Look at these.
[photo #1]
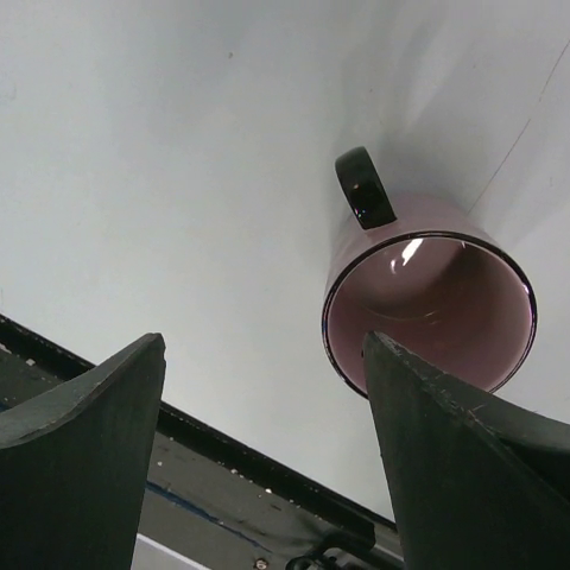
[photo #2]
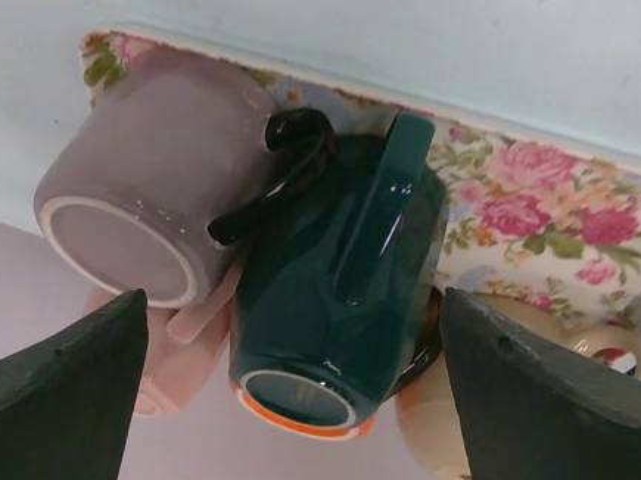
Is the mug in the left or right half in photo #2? Left
